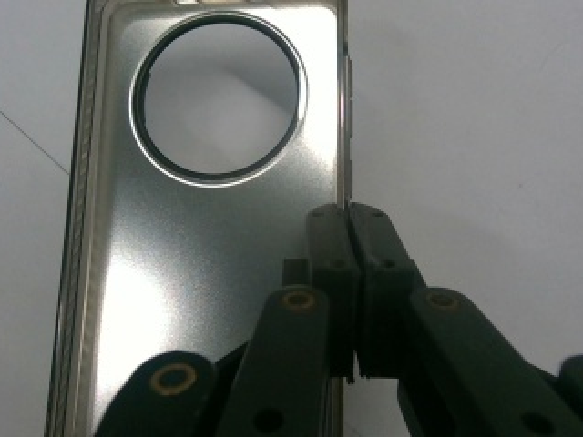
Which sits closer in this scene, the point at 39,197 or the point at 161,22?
the point at 161,22

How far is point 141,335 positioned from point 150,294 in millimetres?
10

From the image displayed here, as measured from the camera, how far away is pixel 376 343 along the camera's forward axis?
75mm

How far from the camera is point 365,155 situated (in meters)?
0.140

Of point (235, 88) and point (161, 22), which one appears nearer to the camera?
point (161, 22)

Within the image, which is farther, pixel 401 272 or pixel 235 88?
pixel 235 88

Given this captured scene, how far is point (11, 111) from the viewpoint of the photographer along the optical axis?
157mm

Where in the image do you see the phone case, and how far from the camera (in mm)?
(195, 264), 101 mm

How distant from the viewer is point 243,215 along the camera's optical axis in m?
0.104

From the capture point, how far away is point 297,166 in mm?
107

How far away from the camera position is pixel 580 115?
0.447 feet

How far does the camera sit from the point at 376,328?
75mm

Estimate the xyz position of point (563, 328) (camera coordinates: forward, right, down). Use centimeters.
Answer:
(12.1, 8.6, 3.5)

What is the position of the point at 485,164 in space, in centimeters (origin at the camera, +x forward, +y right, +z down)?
(13.5, 6.8, -1.9)

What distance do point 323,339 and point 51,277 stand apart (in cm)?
11.9

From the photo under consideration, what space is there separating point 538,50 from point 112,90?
0.148 metres

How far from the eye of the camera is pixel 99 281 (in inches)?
3.95
